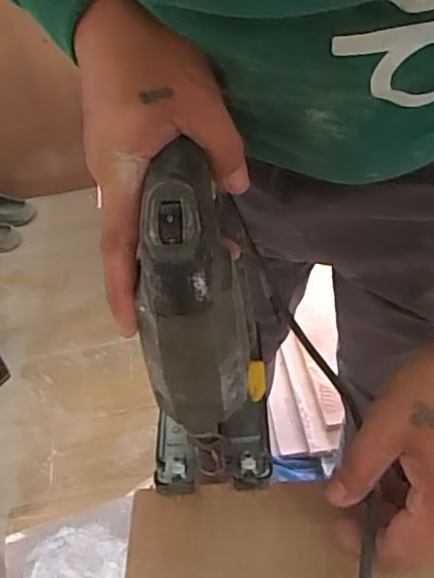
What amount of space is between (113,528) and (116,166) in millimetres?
703

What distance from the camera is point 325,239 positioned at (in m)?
0.510

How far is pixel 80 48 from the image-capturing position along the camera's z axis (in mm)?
317

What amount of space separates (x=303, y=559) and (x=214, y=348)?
5.74 inches

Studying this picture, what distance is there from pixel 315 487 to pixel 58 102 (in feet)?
5.126

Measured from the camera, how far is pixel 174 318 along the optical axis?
0.287m

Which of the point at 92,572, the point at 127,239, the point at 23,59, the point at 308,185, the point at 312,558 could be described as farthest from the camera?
the point at 23,59

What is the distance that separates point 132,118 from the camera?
30.1cm

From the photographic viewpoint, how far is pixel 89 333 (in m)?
1.448

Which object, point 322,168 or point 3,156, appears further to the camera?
point 3,156

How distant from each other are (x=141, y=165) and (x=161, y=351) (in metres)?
0.096

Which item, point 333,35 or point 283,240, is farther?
point 283,240

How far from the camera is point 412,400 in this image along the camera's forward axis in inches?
12.44

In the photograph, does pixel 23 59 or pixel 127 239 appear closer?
pixel 127 239

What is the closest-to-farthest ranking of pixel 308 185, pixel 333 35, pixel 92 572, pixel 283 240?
pixel 333 35, pixel 308 185, pixel 283 240, pixel 92 572

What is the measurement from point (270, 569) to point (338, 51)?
11.06 inches

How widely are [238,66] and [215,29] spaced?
0.025m

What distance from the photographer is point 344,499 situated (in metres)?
0.344

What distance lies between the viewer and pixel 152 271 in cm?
28.2

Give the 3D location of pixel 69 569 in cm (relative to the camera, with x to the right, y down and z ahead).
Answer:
(-20.5, 38.9, 83.1)

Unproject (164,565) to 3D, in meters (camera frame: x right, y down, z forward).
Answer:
(-0.031, 0.162, 0.350)

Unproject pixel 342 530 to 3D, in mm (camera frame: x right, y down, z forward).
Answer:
(73, 141, 347)

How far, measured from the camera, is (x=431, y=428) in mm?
304
